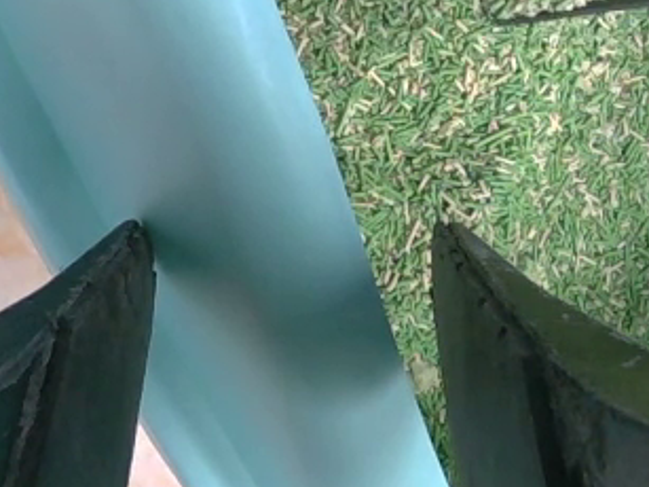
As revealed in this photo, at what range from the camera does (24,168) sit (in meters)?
0.157

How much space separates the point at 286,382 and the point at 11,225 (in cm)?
14.4

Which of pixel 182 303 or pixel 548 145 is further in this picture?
pixel 548 145

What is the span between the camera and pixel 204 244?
12.9 centimetres

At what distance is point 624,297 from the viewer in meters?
0.329

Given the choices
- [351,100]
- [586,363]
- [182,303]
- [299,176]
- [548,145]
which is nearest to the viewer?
[586,363]

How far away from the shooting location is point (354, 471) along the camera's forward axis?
0.473 feet

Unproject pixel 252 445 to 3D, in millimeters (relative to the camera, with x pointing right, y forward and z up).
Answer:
(-14, 163, -38)

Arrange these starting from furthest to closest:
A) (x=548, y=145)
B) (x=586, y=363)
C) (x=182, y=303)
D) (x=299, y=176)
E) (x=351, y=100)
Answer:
(x=548, y=145) → (x=351, y=100) → (x=182, y=303) → (x=299, y=176) → (x=586, y=363)

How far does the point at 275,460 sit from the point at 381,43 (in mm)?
150

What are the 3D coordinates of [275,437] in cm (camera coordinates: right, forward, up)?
(-0.9, 14.9, -3.3)

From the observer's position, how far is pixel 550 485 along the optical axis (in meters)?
0.084

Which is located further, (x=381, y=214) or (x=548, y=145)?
(x=548, y=145)

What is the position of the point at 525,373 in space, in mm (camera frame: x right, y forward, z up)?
(21, 91, -14)

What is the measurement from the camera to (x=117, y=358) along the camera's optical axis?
12.0 centimetres

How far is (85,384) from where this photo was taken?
10.3cm

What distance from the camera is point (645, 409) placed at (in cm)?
7.4

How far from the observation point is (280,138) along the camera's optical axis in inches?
4.36

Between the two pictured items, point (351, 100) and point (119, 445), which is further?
point (351, 100)

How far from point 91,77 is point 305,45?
0.134 m

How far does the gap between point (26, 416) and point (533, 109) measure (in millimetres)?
243

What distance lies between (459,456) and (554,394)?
0.050m

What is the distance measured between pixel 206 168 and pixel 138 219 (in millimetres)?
34
